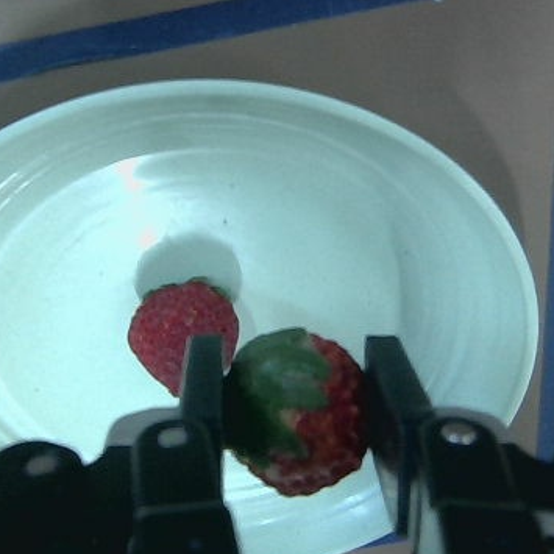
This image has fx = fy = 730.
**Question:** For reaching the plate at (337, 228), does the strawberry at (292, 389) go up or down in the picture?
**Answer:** up

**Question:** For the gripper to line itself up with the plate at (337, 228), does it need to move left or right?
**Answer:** right

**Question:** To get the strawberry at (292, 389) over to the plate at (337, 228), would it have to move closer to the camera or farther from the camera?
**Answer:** farther

